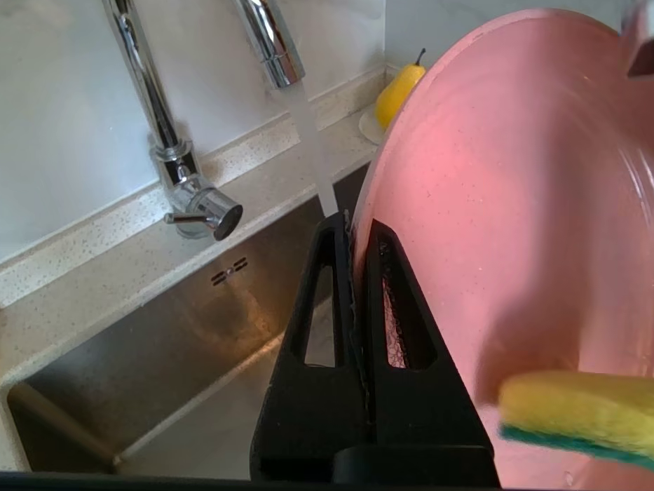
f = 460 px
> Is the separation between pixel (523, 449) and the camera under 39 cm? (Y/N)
Y
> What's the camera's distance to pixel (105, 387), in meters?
It's about 0.483 m away.
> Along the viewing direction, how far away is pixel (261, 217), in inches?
It's 20.7 in away.
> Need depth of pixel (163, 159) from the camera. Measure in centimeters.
Its depth is about 45.4 cm.
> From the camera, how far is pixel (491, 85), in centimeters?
The depth is 16.2 cm.
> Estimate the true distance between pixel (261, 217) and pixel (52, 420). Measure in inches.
About 11.9 in.
